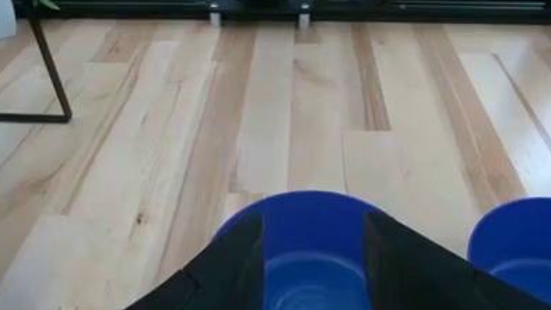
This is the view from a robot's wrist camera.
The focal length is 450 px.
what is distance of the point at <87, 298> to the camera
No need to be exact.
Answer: 28 centimetres
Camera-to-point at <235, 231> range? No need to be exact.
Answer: 9 centimetres
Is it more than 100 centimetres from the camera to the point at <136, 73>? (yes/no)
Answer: No
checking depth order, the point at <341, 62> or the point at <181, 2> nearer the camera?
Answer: The point at <341, 62>
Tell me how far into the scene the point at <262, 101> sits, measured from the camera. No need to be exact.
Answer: 43 centimetres
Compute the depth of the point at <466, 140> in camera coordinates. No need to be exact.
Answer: 38 centimetres
